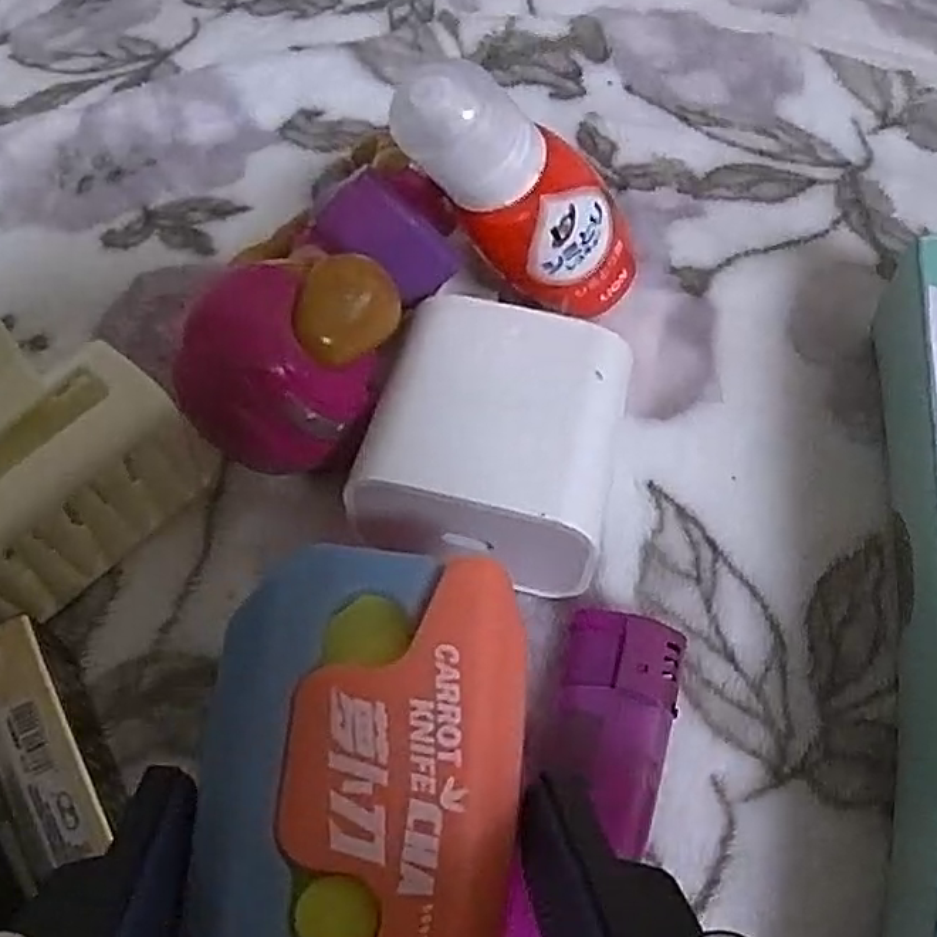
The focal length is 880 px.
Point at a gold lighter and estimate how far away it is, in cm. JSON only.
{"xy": [37, 738], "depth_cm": 12.9}
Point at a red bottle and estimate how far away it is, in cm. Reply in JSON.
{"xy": [534, 199], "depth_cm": 13.5}
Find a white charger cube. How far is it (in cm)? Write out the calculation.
Pixel: (491, 440)
Endpoints: (385, 392), (610, 478)
Size in pixels = sqrt((610 - 385)^2 + (478 - 392)^2) = 241 px
Physical size: about 3.9 cm
Distance = focal length * physical size / size in pixels = 880 * 3.9 / 241 = 14.2 cm
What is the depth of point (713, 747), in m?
0.138
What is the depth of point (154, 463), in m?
0.148
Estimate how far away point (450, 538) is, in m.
0.143
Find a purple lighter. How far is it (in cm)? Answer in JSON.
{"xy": [621, 747], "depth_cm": 13.1}
